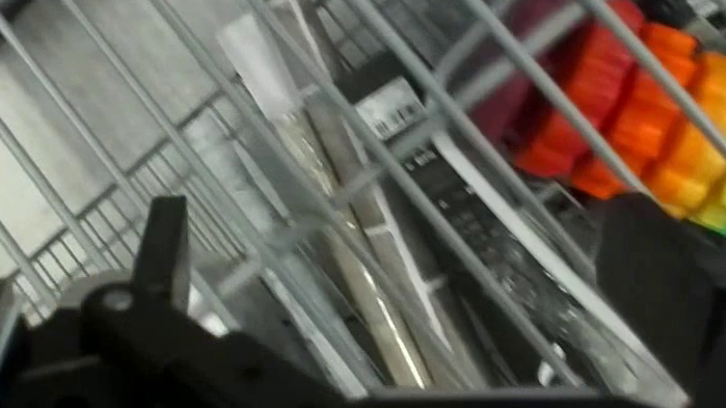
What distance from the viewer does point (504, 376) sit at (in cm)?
73.0

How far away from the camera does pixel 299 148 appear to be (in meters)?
0.76

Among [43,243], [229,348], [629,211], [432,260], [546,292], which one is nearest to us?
[229,348]

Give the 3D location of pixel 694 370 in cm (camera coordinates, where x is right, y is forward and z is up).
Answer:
(5.8, 14.7, -2.9)

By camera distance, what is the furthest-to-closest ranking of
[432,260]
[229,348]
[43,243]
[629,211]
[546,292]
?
[43,243]
[432,260]
[546,292]
[629,211]
[229,348]

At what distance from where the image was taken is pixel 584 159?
1.815 ft

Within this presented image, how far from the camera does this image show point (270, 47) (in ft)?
2.47

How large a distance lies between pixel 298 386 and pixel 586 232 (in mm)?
584

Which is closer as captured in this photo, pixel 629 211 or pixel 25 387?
pixel 25 387

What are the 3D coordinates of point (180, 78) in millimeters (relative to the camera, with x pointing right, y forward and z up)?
(-227, 918, 156)

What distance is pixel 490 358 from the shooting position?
733 mm

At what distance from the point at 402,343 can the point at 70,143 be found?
1.648ft

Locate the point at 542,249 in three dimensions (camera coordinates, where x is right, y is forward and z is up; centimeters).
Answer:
(14.0, 63.2, -3.5)

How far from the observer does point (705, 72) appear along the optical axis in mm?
523

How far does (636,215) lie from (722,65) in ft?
1.36

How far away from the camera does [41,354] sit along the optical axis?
10.8cm

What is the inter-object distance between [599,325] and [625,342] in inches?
0.84

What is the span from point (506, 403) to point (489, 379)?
654mm

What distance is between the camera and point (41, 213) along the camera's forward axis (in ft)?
3.18

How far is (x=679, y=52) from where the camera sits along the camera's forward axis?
1.750ft

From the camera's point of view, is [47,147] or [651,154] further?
[47,147]

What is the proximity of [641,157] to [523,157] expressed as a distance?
0.271 ft

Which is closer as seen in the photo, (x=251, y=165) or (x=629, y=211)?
(x=629, y=211)
